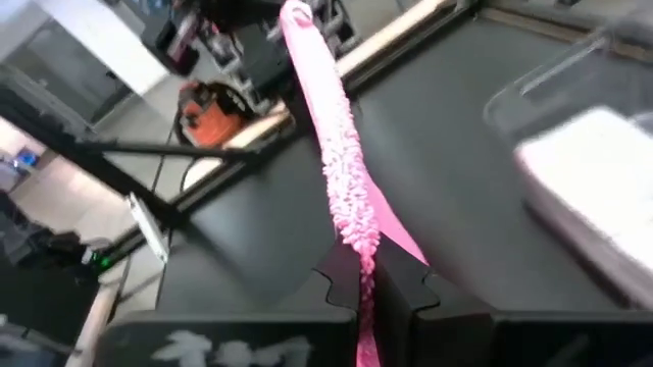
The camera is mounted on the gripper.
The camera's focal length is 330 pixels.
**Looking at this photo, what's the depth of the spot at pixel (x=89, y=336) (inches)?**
Approximately 81.3 in.

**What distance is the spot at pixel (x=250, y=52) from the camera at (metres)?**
About 0.576 m.

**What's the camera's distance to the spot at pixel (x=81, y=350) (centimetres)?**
Roughly 199.2 cm from the viewpoint.

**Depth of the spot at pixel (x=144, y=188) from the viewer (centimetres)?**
I'd estimate 63.3 cm.

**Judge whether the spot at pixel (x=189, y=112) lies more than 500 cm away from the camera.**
No.

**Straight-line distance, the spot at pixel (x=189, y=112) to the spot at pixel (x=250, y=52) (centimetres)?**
Best guess: 217.9 cm.

